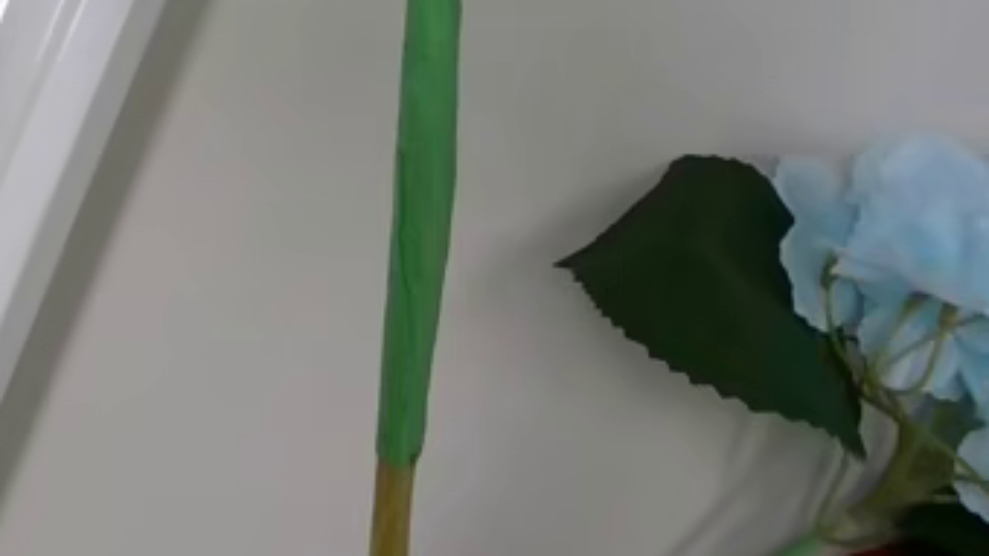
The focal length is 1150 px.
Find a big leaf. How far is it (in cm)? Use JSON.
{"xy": [702, 269], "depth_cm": 29.7}
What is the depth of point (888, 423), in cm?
33.6
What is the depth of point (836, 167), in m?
0.32
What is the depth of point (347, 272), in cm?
31.9
